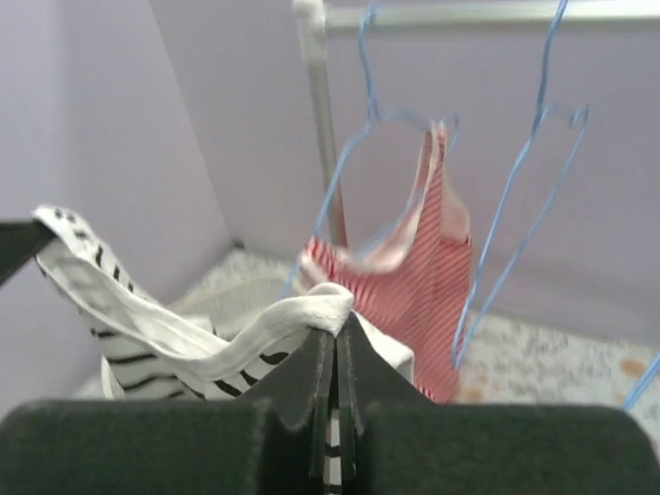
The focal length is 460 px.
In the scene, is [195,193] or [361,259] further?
[195,193]

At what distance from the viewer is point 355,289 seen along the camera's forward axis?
48.7 cm

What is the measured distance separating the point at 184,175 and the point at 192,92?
17.3 cm

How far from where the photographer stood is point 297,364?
96 mm

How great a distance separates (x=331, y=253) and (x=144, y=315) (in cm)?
23.0

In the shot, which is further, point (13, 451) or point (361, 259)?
point (361, 259)

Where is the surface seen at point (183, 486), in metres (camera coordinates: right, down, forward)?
(-0.010, 0.016, 0.030)

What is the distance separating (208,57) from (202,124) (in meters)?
0.153

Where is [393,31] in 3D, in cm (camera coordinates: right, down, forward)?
(5.6, -19.3, 41.6)

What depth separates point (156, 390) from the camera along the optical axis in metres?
0.238

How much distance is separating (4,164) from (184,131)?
35.8 centimetres

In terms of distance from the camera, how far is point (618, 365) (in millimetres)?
717

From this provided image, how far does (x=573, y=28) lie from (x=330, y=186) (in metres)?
0.292

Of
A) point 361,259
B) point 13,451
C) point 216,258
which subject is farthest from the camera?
point 216,258

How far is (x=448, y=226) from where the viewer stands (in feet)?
2.068

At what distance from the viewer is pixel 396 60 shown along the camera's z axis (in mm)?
713

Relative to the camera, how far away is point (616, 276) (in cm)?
71.7

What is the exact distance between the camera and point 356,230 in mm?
949

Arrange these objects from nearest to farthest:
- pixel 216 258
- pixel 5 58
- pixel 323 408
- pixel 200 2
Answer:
pixel 323 408, pixel 5 58, pixel 200 2, pixel 216 258

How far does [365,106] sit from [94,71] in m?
0.469

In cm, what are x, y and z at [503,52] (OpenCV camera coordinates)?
(23.6, -26.5, 62.7)

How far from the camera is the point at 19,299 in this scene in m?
0.767

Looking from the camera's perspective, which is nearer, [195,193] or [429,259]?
[429,259]
